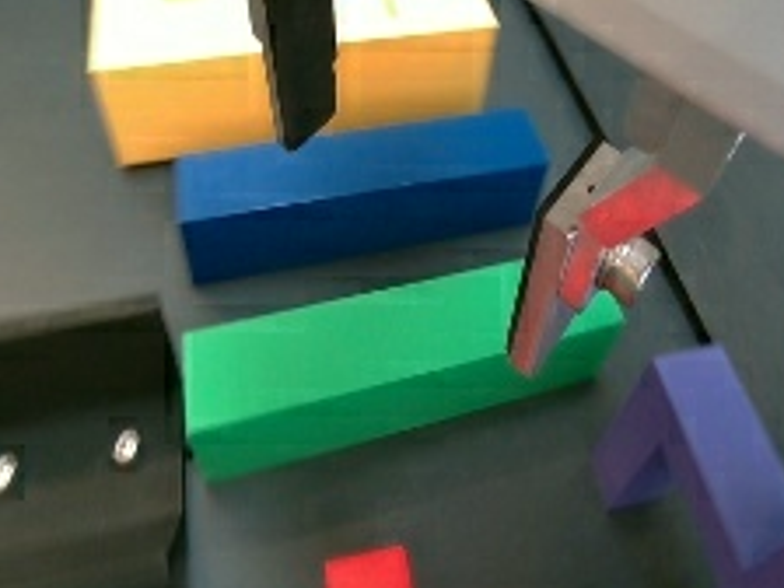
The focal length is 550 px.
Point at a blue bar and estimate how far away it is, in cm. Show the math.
Pixel: (250, 208)
Edge pixels: (181, 222), (547, 161)
Size in pixels = √((547 - 181)² + (222 - 161)²) = 371 px
Physical size ≈ 19.4 cm
Distance from the camera = focal length × physical size / size in pixels = 550 × 19.4 / 371 = 28.8 cm
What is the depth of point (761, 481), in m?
0.187
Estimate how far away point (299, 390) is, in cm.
22.5
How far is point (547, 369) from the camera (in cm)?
26.3
